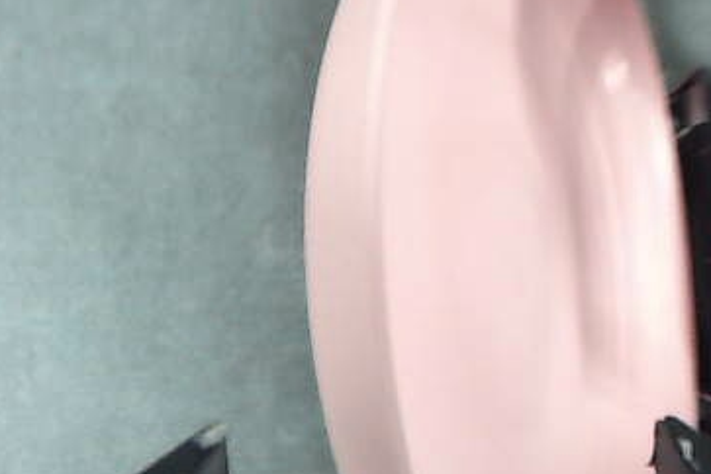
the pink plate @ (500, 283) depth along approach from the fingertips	12.1cm
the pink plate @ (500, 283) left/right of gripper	right
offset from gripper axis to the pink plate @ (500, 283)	1.5cm to the right, 2.7cm down
